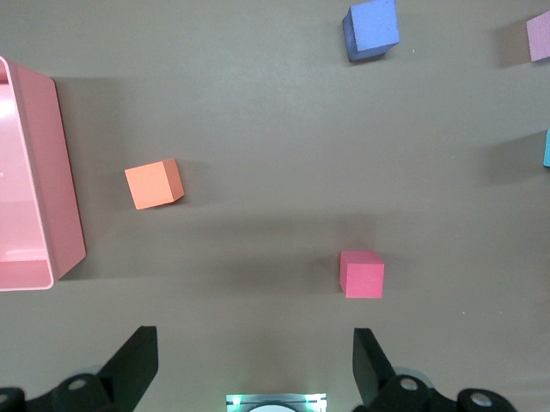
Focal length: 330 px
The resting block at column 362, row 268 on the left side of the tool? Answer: No.
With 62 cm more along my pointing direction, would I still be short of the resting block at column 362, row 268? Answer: No.
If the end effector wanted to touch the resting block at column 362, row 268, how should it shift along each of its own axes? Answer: 14.1 cm to the right, 5.9 cm down and 34.9 cm forward.
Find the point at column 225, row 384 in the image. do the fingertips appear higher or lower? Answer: Higher.
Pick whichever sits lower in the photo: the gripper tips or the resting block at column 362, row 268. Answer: The gripper tips.
